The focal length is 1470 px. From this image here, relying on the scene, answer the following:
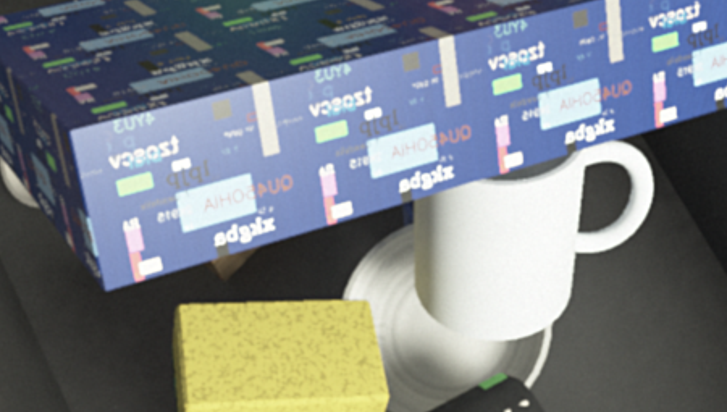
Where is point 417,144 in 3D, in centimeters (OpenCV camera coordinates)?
(2.1, -2.4, 56.6)

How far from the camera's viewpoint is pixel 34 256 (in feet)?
3.05

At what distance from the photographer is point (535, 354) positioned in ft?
2.52

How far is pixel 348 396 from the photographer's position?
28.23 inches

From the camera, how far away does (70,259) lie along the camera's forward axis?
3.044 feet

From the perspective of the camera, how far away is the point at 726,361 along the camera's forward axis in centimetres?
88.2

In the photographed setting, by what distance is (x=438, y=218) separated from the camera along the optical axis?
2.250ft

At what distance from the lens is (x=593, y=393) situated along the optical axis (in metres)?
0.88

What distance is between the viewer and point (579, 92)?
590 mm

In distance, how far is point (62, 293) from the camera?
921mm
